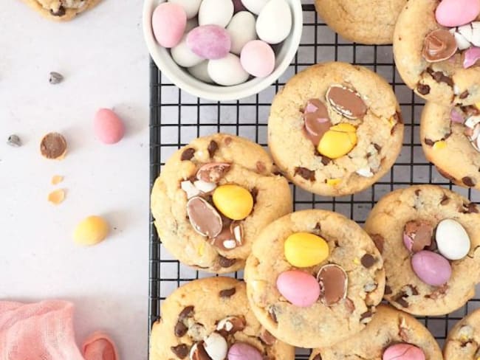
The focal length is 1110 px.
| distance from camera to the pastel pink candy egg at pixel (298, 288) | 0.56 meters |
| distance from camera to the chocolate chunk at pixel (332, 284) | 0.57 meters |
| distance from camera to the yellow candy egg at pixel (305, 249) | 0.57 meters |
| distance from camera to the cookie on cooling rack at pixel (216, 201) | 0.59 meters |
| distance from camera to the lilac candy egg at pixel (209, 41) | 0.58 meters |
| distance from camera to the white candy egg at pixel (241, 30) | 0.59 meters |
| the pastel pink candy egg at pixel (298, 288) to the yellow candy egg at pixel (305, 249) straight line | 0.02 meters |
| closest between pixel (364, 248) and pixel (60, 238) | pixel (364, 248) |
